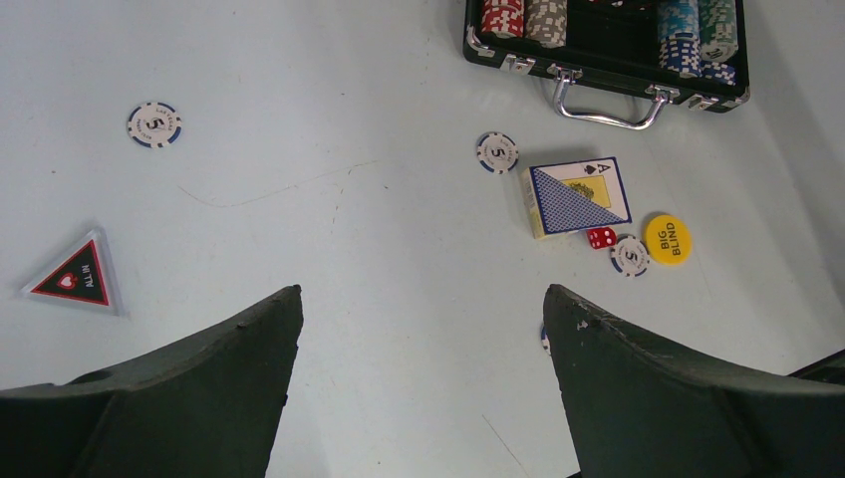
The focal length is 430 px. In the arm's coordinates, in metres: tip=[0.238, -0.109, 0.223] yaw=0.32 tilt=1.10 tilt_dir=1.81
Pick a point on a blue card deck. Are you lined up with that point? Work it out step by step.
Blue card deck: pixel (578, 196)
Where the gripper would land if it went straight down: (380, 318)
Offset right in the image ~ 0.177 m
Offset up in the image ~ 0.110 m
Image right, in the arm's axes = (cos(yaw), sin(yaw)) = (cos(0.32), sin(0.32)) = (0.949, 0.315)
Image up, in the arm's axes = (-sin(yaw), cos(yaw)) = (-0.315, 0.949)
Move = offset right * image right + offset up * image up = 0.177 * (0.949, 0.315) + 0.110 * (-0.315, 0.949) = (0.133, 0.160) m
New position = tip + move = (0.238, -0.109) + (0.133, 0.160) = (0.371, 0.051) m
Distance to move = sqrt(0.133**2 + 0.160**2) = 0.208 m
Lined up (within 0.02 m)? 0.208 >= 0.02, so no
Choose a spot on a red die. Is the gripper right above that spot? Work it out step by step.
Red die: pixel (600, 238)
Where the gripper would land if it went straight down: (380, 318)
Offset right in the image ~ 0.206 m
Offset up in the image ~ 0.076 m
Image right, in the arm's axes = (cos(yaw), sin(yaw)) = (cos(0.32), sin(0.32)) = (0.949, 0.315)
Image up, in the arm's axes = (-sin(yaw), cos(yaw)) = (-0.315, 0.949)
Move = offset right * image right + offset up * image up = 0.206 * (0.949, 0.315) + 0.076 * (-0.315, 0.949) = (0.172, 0.137) m
New position = tip + move = (0.238, -0.109) + (0.172, 0.137) = (0.410, 0.028) m
Distance to move = sqrt(0.172**2 + 0.137**2) = 0.220 m
Lined up (within 0.02 m)? 0.220 >= 0.02, so no
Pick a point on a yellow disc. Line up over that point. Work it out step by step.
Yellow disc: pixel (667, 238)
Where the gripper would land if it went straight down: (380, 318)
Offset right in the image ~ 0.279 m
Offset up in the image ~ 0.079 m
Image right, in the arm's axes = (cos(yaw), sin(yaw)) = (cos(0.32), sin(0.32)) = (0.949, 0.315)
Image up, in the arm's axes = (-sin(yaw), cos(yaw)) = (-0.315, 0.949)
Move = offset right * image right + offset up * image up = 0.279 * (0.949, 0.315) + 0.079 * (-0.315, 0.949) = (0.240, 0.163) m
New position = tip + move = (0.238, -0.109) + (0.240, 0.163) = (0.478, 0.054) m
Distance to move = sqrt(0.240**2 + 0.163**2) = 0.290 m
Lined up before moving (within 0.02 m)? 0.290 >= 0.02, so no
